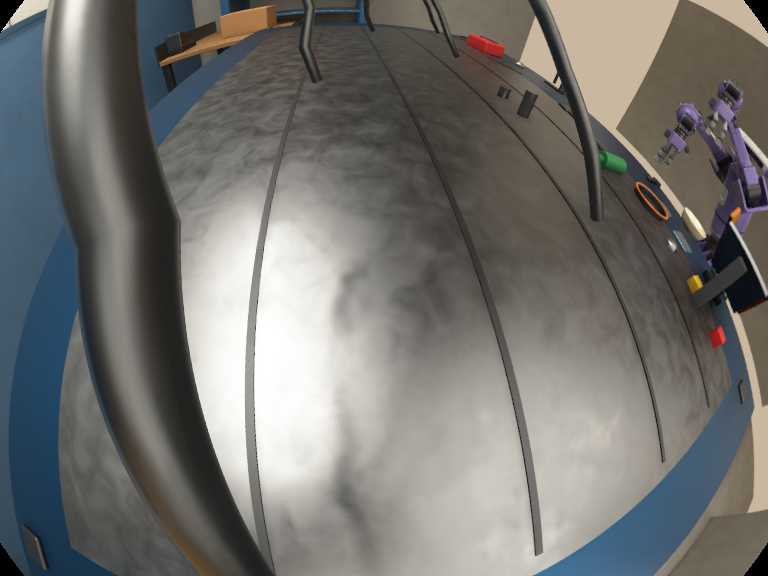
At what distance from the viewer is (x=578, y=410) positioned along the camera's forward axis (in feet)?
0.863

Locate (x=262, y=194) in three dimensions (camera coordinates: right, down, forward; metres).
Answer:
(-0.186, -0.143, 0.381)

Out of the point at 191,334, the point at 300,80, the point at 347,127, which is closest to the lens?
the point at 191,334

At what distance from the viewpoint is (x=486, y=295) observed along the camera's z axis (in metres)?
0.328

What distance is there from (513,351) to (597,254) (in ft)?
0.970

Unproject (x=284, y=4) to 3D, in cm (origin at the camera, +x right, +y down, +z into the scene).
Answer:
(-134.4, -382.8, 216.0)

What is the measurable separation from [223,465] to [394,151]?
53.1 centimetres

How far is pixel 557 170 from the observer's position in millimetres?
532

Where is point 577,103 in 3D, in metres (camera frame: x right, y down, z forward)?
(0.266, -0.253, 0.256)

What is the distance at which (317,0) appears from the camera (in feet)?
7.259

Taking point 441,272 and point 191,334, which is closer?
point 191,334

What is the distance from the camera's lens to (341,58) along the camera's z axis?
2.668 ft

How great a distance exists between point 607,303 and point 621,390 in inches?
5.69

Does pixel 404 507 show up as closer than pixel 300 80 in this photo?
Yes

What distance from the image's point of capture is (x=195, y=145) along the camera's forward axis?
44.9 cm

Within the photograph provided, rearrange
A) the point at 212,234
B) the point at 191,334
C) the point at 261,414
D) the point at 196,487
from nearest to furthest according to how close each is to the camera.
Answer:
the point at 196,487 → the point at 261,414 → the point at 191,334 → the point at 212,234

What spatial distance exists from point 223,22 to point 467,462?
3.317 metres

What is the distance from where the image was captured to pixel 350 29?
4.302 ft

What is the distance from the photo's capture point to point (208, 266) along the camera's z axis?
0.310 meters

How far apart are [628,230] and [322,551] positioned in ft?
2.632

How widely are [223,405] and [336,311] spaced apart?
0.527 feet

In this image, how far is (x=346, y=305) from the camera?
30.5 cm

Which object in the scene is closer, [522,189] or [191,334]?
[191,334]
